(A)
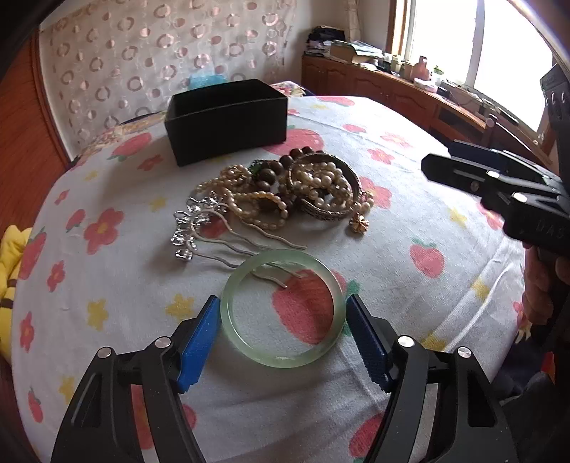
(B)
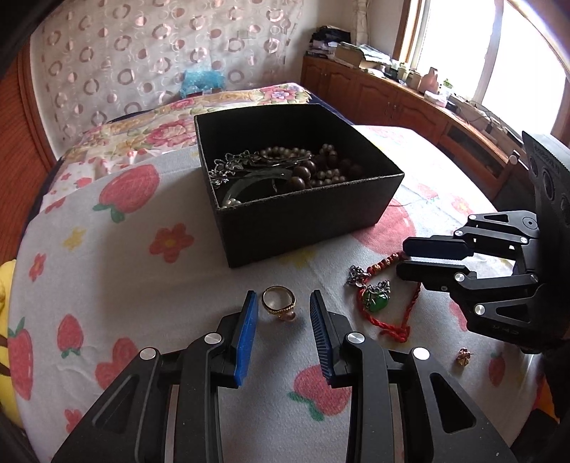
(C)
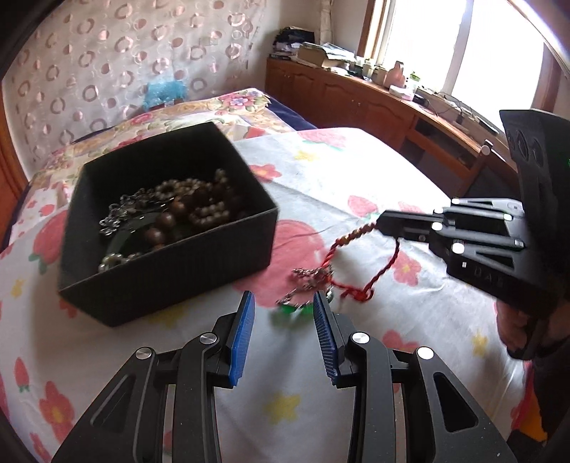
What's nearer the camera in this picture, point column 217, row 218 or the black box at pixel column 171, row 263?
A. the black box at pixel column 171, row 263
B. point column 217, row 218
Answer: A. the black box at pixel column 171, row 263
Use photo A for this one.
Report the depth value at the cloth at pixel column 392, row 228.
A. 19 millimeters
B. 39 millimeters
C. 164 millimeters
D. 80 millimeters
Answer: C. 164 millimeters
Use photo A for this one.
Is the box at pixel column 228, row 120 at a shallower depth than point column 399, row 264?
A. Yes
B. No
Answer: B. No
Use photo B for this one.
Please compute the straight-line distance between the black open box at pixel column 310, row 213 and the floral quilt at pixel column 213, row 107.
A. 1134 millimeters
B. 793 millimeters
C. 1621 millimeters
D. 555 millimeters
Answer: A. 1134 millimeters
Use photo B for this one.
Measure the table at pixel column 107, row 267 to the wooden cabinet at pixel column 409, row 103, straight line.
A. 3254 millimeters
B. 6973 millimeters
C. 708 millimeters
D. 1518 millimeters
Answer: D. 1518 millimeters
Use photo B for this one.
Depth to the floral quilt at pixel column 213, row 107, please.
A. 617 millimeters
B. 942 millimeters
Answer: B. 942 millimeters
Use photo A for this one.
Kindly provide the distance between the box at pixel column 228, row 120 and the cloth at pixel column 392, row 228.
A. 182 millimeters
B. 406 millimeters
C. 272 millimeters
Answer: A. 182 millimeters
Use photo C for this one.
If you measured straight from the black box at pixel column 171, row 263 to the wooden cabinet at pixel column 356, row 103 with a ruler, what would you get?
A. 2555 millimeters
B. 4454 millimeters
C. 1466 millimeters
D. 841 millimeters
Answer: C. 1466 millimeters
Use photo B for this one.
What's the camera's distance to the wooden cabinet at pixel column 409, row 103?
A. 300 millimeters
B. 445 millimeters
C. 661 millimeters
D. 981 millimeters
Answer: D. 981 millimeters
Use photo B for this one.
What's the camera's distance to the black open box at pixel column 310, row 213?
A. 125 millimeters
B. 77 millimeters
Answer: A. 125 millimeters
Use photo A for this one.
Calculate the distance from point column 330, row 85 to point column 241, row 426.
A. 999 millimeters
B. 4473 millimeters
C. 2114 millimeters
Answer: C. 2114 millimeters
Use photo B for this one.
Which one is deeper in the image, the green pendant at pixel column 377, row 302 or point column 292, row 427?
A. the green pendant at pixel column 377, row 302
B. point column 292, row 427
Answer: A. the green pendant at pixel column 377, row 302
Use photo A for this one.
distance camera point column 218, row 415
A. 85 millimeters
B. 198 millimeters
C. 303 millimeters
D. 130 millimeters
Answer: A. 85 millimeters
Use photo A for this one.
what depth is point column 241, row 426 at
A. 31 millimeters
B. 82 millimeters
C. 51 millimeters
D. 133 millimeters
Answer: B. 82 millimeters
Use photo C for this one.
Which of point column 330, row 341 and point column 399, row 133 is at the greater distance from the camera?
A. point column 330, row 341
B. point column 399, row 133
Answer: B. point column 399, row 133
